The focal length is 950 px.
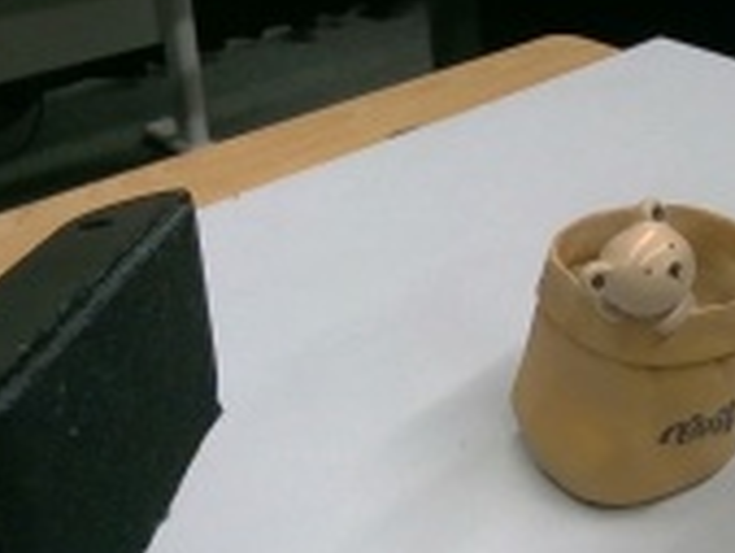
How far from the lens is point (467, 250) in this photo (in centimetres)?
45.6

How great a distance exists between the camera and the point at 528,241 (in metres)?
0.462

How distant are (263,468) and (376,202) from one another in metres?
0.200

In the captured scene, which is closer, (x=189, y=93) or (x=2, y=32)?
(x=2, y=32)

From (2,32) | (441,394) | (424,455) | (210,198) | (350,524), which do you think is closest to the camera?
(350,524)

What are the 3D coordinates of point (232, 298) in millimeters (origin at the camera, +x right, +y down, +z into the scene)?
(-57, 10, 430)

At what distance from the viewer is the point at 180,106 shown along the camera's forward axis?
6.479 ft

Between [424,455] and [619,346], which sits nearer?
[619,346]

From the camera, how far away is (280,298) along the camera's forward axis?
42.8cm

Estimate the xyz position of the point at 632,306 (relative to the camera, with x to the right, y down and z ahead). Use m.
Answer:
(0.076, 0.009, 0.262)

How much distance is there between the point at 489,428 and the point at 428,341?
6.0 cm

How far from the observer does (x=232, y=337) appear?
405 mm

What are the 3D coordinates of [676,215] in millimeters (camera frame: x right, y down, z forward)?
(111, -22, 327)

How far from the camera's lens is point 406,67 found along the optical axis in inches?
96.83

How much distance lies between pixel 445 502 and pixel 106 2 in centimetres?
173.5

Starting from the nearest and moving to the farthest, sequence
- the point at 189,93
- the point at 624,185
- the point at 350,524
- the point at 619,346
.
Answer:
the point at 619,346, the point at 350,524, the point at 624,185, the point at 189,93

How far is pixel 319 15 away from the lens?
2.724 m

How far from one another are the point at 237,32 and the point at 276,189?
2179 millimetres

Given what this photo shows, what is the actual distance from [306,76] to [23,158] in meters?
0.705

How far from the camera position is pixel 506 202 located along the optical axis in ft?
1.624

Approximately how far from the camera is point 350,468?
334 mm

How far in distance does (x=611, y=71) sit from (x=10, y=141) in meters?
1.745

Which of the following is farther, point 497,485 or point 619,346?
point 497,485
